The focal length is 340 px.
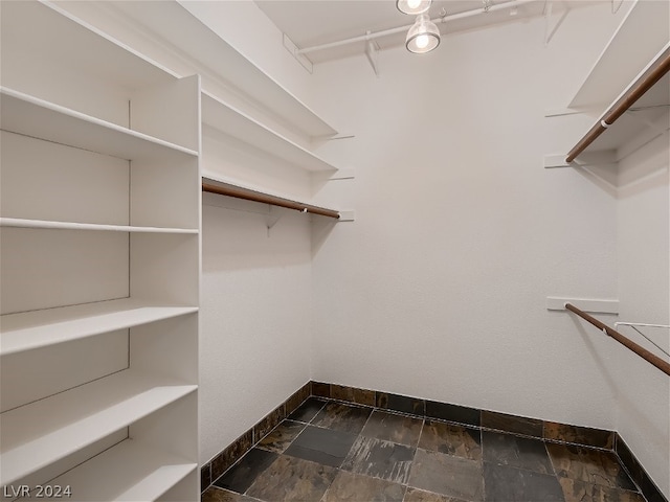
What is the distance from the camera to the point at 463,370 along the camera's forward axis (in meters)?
2.26

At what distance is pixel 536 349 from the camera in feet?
6.89

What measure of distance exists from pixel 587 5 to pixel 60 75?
8.74 ft

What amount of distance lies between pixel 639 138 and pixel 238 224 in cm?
208

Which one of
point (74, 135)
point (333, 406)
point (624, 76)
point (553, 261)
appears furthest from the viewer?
point (333, 406)

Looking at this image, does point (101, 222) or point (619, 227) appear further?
point (619, 227)

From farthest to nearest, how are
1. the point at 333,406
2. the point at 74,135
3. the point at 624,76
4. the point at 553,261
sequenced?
1. the point at 333,406
2. the point at 553,261
3. the point at 624,76
4. the point at 74,135

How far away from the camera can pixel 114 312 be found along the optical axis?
1.11 m

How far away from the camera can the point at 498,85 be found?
218cm

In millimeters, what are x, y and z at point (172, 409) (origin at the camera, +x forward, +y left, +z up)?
(1272, 608, -592)

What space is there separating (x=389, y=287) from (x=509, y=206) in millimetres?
937

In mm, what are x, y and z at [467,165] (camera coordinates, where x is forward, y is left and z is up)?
(2252, -875, 564)

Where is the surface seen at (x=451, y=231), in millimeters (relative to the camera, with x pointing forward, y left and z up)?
(2289, -784, 130)

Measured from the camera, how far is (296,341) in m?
2.47

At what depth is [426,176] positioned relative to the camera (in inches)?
92.4

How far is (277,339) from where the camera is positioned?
224 centimetres

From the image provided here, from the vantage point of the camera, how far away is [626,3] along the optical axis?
1.81 meters

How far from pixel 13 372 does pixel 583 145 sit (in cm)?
240

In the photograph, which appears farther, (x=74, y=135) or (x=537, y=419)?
(x=537, y=419)

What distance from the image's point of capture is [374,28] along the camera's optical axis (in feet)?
7.52

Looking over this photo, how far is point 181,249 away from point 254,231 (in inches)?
31.4

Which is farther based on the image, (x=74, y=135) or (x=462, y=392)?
(x=462, y=392)

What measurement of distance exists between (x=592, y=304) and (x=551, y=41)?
5.25 feet
